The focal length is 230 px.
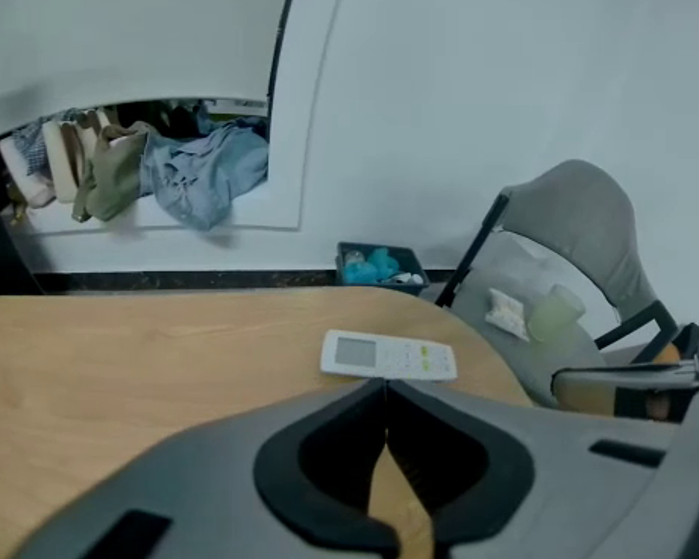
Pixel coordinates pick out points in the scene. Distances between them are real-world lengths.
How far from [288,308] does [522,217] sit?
57.7cm

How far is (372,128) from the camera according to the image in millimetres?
538

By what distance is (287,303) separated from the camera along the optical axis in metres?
0.300

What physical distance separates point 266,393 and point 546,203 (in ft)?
2.327

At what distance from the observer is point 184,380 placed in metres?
0.203

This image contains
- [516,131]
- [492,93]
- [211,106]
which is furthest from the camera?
[211,106]

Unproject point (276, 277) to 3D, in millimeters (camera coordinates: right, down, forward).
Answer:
(-260, -5, 818)

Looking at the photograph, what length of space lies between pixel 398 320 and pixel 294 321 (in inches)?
5.50

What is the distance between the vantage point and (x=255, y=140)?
0.643 metres

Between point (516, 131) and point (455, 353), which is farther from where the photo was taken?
point (516, 131)

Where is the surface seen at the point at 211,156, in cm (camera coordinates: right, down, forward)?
(-39.0, -33.0, 55.4)

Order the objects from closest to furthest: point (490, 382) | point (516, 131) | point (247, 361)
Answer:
point (247, 361) < point (490, 382) < point (516, 131)

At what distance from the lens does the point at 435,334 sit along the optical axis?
12.21 inches

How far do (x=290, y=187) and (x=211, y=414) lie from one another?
56.7cm

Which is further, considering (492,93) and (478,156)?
(478,156)

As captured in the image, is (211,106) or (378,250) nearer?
(378,250)

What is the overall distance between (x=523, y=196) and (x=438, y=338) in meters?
0.421

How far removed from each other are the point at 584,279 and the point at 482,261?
1.555 ft

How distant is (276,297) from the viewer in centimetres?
30.3

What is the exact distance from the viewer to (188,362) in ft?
0.712

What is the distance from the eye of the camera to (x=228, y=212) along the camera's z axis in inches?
23.41

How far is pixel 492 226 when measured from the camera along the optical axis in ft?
1.176

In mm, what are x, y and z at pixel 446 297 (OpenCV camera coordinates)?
(201, 39, 449)
